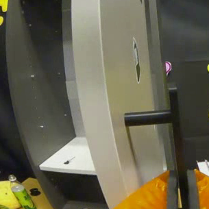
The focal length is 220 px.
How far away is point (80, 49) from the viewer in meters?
0.108

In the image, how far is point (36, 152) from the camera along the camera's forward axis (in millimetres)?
587

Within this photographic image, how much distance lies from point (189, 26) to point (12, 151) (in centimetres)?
110.9

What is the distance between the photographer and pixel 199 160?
0.935m

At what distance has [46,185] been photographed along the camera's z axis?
605mm

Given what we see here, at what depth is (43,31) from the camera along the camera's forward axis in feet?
2.114

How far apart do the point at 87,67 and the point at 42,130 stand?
559 millimetres

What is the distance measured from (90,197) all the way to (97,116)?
659 mm

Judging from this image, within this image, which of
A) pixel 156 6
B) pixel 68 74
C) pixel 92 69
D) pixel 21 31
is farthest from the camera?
pixel 68 74

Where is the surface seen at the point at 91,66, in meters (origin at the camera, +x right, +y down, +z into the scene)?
(-0.007, -0.021, 0.108)

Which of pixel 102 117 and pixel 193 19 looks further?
pixel 193 19

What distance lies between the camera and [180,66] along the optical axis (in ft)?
2.828

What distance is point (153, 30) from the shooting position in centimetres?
39.0

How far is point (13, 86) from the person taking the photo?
0.530 meters

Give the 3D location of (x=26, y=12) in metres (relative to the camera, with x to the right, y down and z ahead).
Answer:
(-0.238, -0.272, 0.556)

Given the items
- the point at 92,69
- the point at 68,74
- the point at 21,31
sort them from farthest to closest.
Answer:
the point at 68,74
the point at 21,31
the point at 92,69

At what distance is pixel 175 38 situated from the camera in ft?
2.764

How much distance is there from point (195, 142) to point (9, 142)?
0.922 m

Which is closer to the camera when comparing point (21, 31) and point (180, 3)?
point (21, 31)

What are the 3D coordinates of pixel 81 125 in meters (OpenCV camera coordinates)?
(-0.086, 0.087, 0.801)

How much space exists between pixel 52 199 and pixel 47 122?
263 millimetres

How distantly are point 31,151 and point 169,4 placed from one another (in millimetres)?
806

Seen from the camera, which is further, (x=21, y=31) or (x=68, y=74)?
(x=68, y=74)
